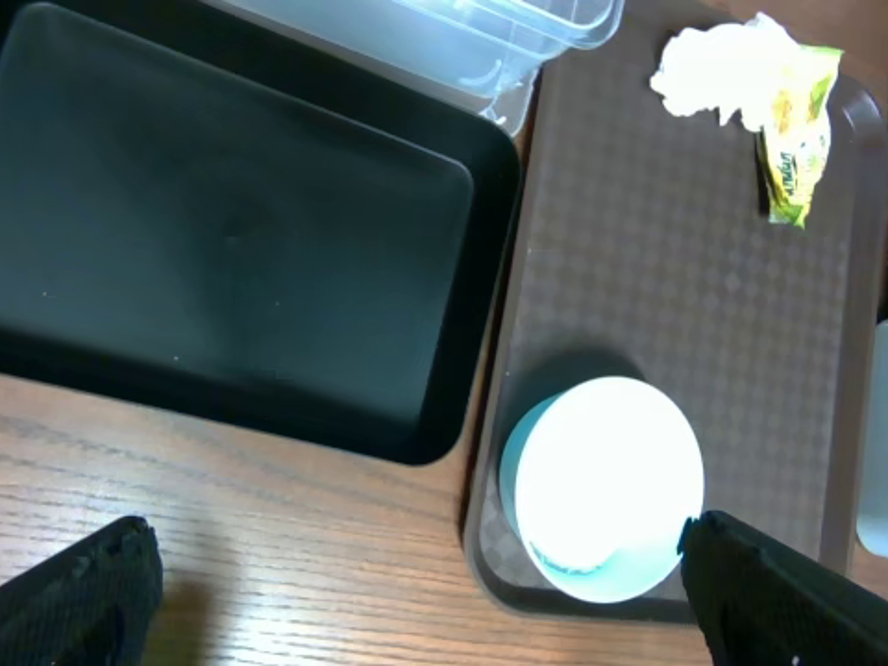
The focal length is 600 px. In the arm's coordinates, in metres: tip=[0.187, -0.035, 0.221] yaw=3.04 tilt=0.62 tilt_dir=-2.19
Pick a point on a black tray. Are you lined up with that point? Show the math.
Black tray: pixel (180, 222)
Where the gripper would land if lowered vertically: (267, 431)
Gap right in the picture: about -0.045 m
Gap up in the picture: about 0.104 m
Picture right, in the arm's axes = (cos(yaw), sin(yaw)) = (cos(3.04), sin(3.04)) = (-0.995, 0.101)
Picture up, in the arm's axes = (-sin(yaw), cos(yaw)) = (-0.101, -0.995)
Move = gap right * picture right + gap up * picture up = -0.045 * (-0.995, 0.101) + 0.104 * (-0.101, -0.995) = (0.034, -0.108) m
New position = tip + move = (0.187, -0.035) + (0.034, -0.108) = (0.221, -0.143) m
Length of the move = sqrt(0.034^2 + (-0.108)^2) = 0.113 m
Lined up (within 0.02 m)? 0.113 >= 0.02, so no
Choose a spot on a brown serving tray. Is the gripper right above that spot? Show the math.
Brown serving tray: pixel (690, 296)
Where the gripper would land if lowered vertically: (267, 431)
Gap right in the picture: about 0.277 m
Gap up in the picture: about 0.085 m
Picture right, in the arm's axes = (cos(yaw), sin(yaw)) = (cos(3.04), sin(3.04)) = (-0.995, 0.101)
Picture up, in the arm's axes = (-sin(yaw), cos(yaw)) = (-0.101, -0.995)
Move = gap right * picture right + gap up * picture up = 0.277 * (-0.995, 0.101) + 0.085 * (-0.101, -0.995) = (-0.284, -0.057) m
New position = tip + move = (0.187, -0.035) + (-0.284, -0.057) = (-0.097, -0.092) m
Length of the move = sqrt((-0.284)^2 + (-0.057)^2) = 0.290 m
Lined up (within 0.02 m)? 0.290 >= 0.02, so no
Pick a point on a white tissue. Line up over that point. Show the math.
White tissue: pixel (722, 63)
Where the gripper would land if lowered vertically: (267, 431)
Gap right in the picture: about 0.281 m
Gap up in the picture: about 0.236 m
Picture right, in the arm's axes = (cos(yaw), sin(yaw)) = (cos(3.04), sin(3.04)) = (-0.995, 0.101)
Picture up, in the arm's axes = (-sin(yaw), cos(yaw)) = (-0.101, -0.995)
Move = gap right * picture right + gap up * picture up = 0.281 * (-0.995, 0.101) + 0.236 * (-0.101, -0.995) = (-0.303, -0.206) m
New position = tip + move = (0.187, -0.035) + (-0.303, -0.206) = (-0.116, -0.241) m
Length of the move = sqrt((-0.303)^2 + (-0.206)^2) = 0.366 m
Already lined up (within 0.02 m)? 0.366 >= 0.02, so no
